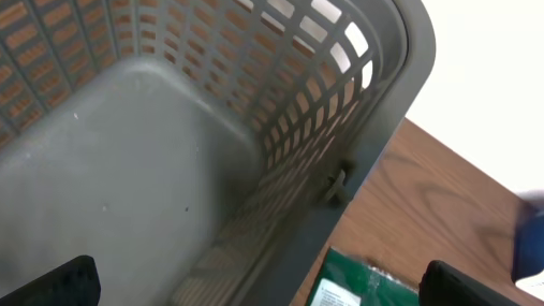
### Should the end effector go left or right so it's aligned with the grey plastic basket seen at column 243, row 66? Tell me briefly.
Hmm, left.

### Is the grey plastic basket seen at column 243, row 66 beyond where the jaws end up after a 200 millimeters advance along their pointing direction? True or false?
True

